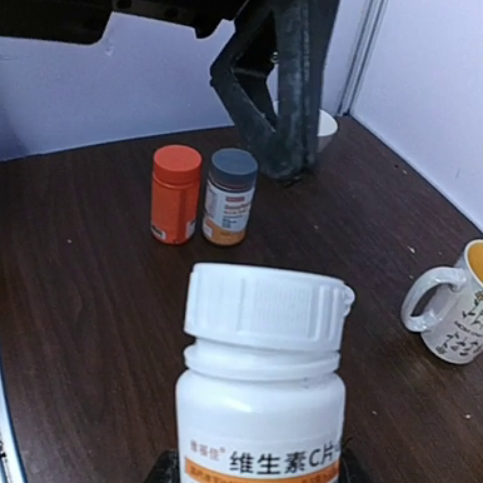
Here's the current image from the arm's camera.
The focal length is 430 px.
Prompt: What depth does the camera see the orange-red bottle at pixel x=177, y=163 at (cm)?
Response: 43.5 cm

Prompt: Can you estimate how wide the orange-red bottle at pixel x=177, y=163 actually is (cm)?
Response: 5.2 cm

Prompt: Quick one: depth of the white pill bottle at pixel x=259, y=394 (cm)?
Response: 6.5 cm

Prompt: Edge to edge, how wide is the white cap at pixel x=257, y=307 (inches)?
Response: 0.5 in

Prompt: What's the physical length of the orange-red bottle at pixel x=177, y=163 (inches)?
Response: 4.5 in

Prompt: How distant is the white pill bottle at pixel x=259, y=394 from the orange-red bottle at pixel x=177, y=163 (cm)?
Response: 39.5 cm

